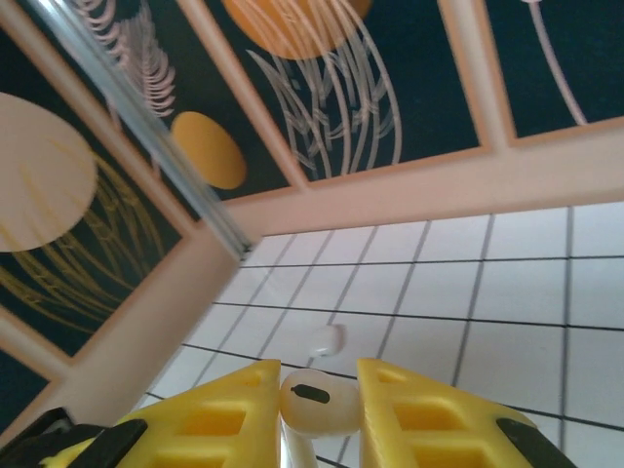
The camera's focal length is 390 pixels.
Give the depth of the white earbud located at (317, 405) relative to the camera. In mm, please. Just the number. 88
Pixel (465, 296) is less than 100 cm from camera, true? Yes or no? yes
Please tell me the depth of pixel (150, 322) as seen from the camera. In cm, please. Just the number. 75.8
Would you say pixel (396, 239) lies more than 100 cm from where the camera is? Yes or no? no
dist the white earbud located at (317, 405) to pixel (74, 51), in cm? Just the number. 82.4
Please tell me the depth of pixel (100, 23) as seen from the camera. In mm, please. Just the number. 665
